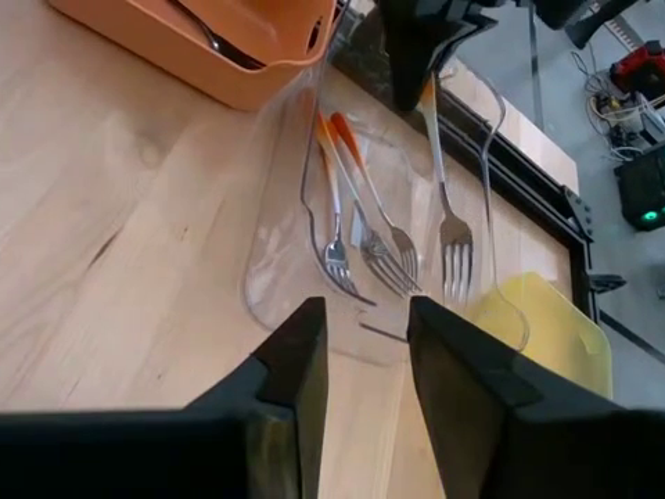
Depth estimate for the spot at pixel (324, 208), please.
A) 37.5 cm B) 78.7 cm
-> A) 37.5 cm
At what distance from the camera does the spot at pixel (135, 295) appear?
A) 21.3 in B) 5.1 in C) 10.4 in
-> C) 10.4 in
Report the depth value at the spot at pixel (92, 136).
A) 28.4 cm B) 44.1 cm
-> A) 28.4 cm
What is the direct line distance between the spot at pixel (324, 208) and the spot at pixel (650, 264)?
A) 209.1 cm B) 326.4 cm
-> B) 326.4 cm
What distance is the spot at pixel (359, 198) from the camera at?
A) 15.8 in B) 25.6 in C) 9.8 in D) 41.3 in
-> A) 15.8 in
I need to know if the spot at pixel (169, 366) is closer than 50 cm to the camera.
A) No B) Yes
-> B) Yes
